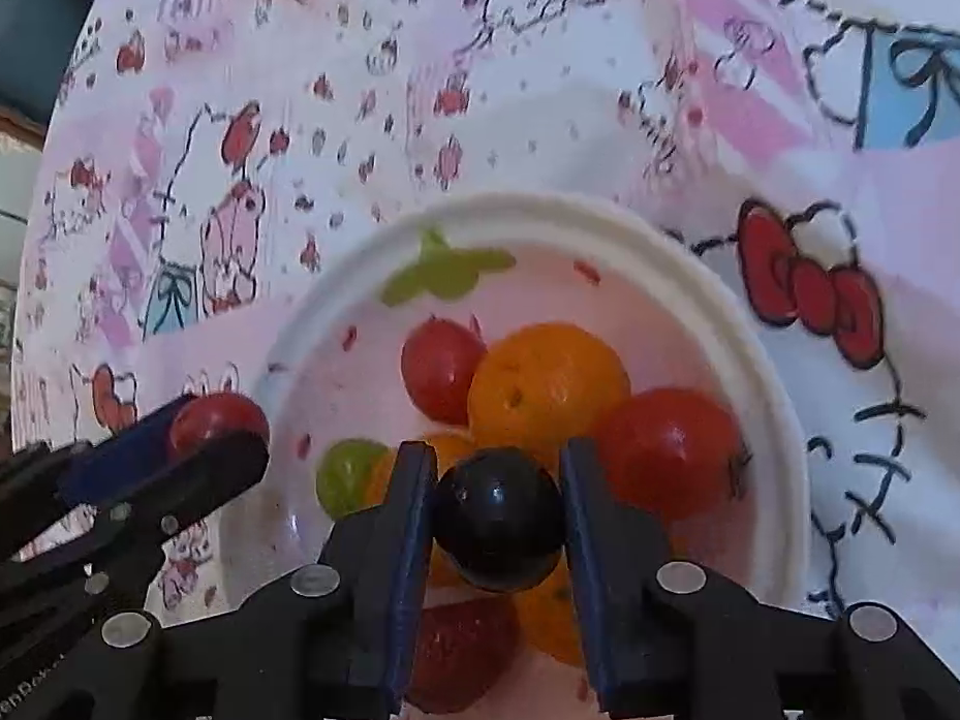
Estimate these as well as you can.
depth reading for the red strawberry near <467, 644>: 6.2 inches
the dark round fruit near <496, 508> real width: 0.9 inches
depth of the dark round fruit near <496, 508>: 4.0 inches
